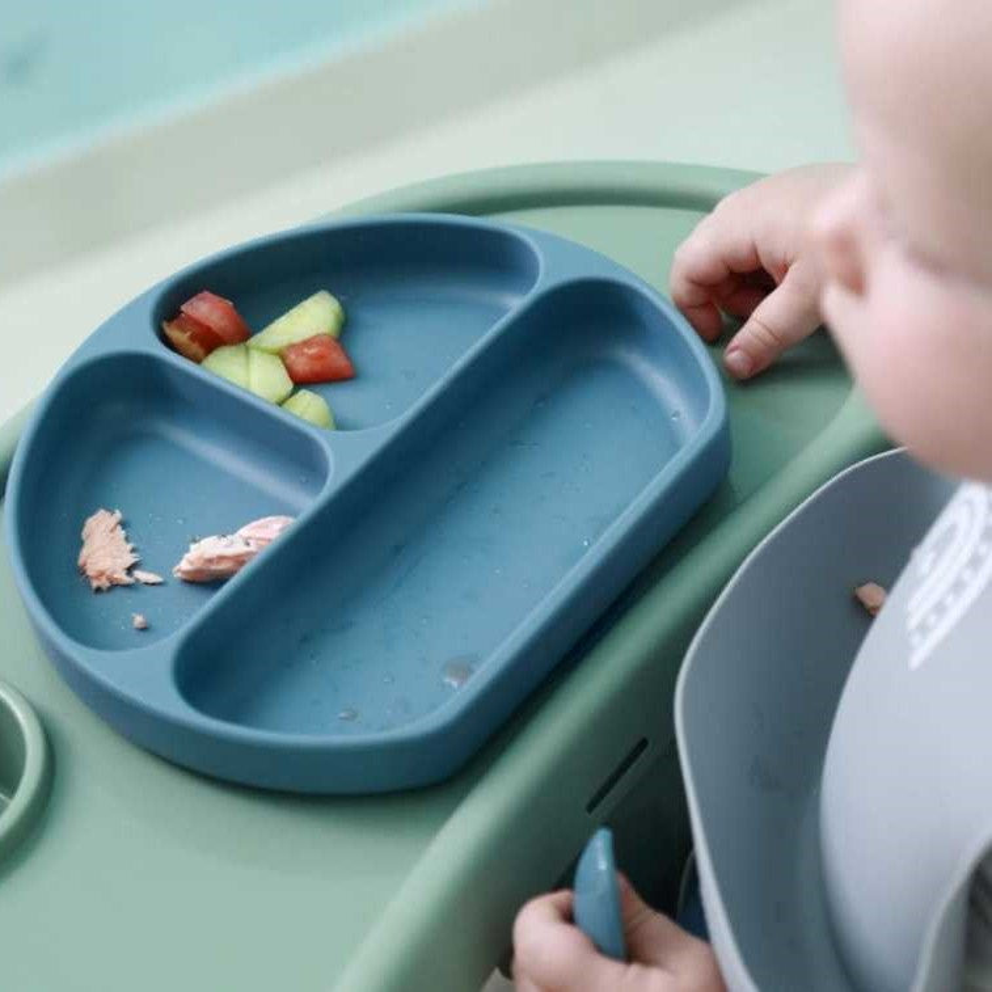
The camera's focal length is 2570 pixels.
Find the depth of the red tomato piece at (317, 361).

Depth: 0.752 metres.

Estimate how far from the lens the blue spoon handle at (599, 896) is.

Maybe 0.627 metres.

Estimate depth: the green cucumber piece at (302, 324).

0.762 metres from the camera.

distance camera the flaked salmon at (228, 551)

Its depth is about 0.696 metres.

how far away is pixel (205, 467) from the camera in this shot

Approximately 0.737 metres.

